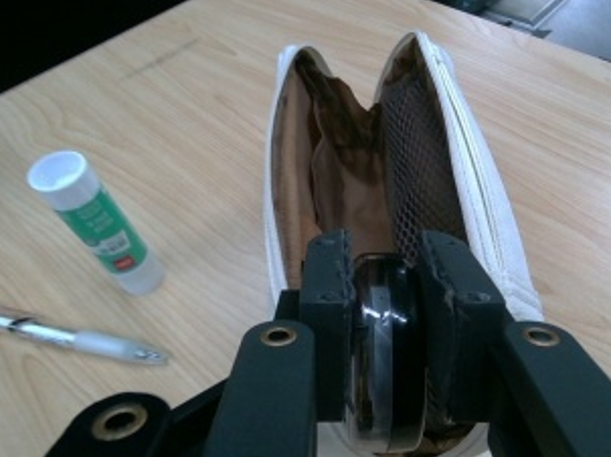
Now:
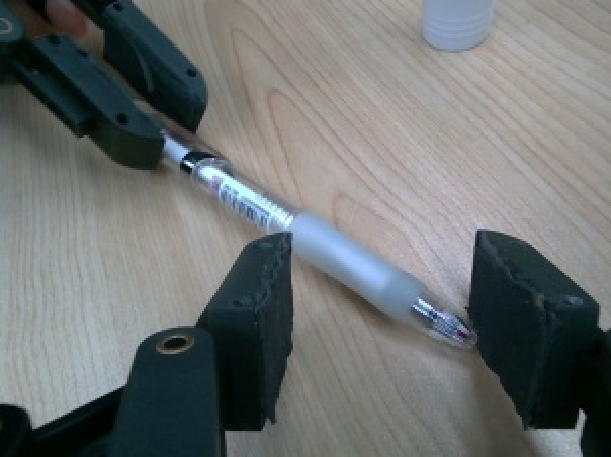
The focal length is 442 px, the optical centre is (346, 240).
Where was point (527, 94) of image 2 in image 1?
[186, 319]
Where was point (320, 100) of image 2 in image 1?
[60, 355]
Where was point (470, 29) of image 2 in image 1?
[146, 284]
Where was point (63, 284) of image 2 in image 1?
out of view
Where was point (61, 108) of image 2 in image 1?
moved
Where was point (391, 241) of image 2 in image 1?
hidden
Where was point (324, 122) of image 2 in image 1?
[64, 373]
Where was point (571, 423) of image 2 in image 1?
on the gripper
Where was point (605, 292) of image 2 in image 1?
hidden
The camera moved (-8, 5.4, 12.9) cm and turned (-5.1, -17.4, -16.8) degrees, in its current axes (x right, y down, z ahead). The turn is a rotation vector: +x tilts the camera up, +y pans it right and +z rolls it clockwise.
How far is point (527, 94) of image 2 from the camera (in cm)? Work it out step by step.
Same point in image 1: (186, 319)
Lens distortion: small
With the camera's turn undone = (186, 319) rotated by (5.1, 17.4, 16.8) degrees = (317, 248)
Shift in x = 317 − 527 = -210 px
Pixels from centre = 317 − 346 = -29 px
Depth = (focal length × move right − pixels from centre × move ahead) ÷ shift = (442 × (-8) − (-29) × 12.9) ÷ (-210) = (-3536 − (-374.1)) ÷ (-210) = -3161.9 ÷ (-210) = 15.1 cm
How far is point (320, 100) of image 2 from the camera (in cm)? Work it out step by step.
Same point in image 1: (60, 355)
Lens distortion: small
With the camera's turn undone = (60, 355) rotated by (5.1, 17.4, 16.8) degrees = (212, 245)
Shift in y = 245 − 100 = 145 px
Pixels from centre = 245 − 240 = 5 px
Depth = (focal length × move down − pixels from centre × move ahead) ÷ shift = (442 × 5.4 − 5 × 12.9) ÷ 145 = (2386.8 − 64.5) ÷ 145 = 2322.3 ÷ 145 = 16.0 cm
